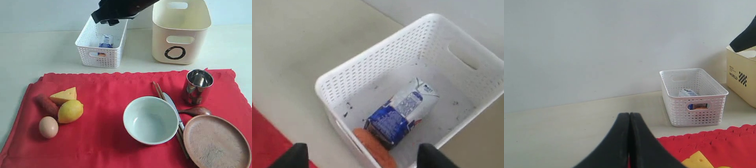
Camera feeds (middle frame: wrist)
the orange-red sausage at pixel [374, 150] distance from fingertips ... 204 mm
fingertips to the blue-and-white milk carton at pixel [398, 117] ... 203 mm
